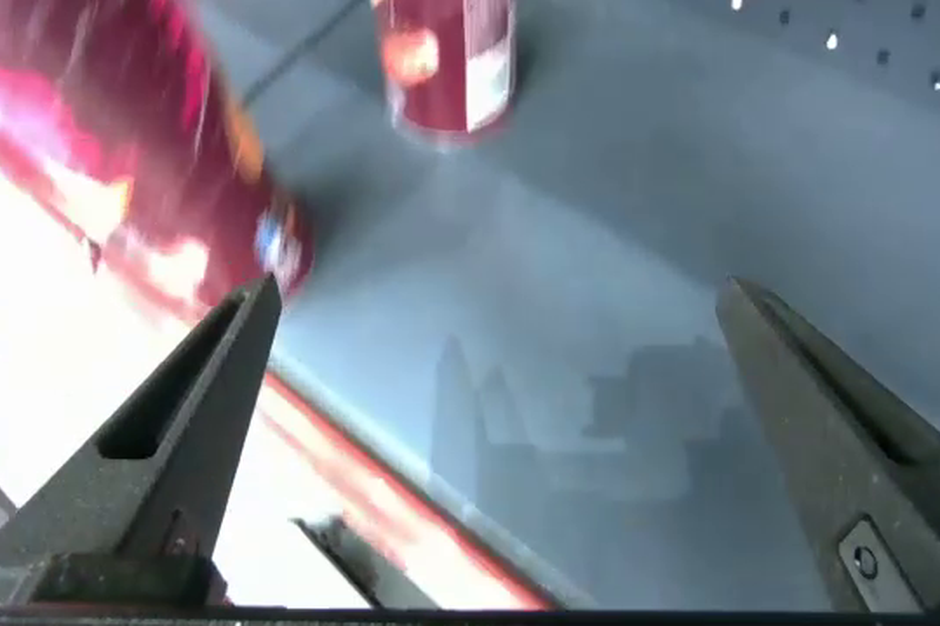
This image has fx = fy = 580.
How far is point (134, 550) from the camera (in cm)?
6.9
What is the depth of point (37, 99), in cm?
13.5
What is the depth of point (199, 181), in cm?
17.6
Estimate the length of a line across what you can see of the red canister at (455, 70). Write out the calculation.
Real size ~ 5.9 cm
Opposite edges: (385, 70), (514, 70)
Size in pixels = 514 - 385 = 129 px
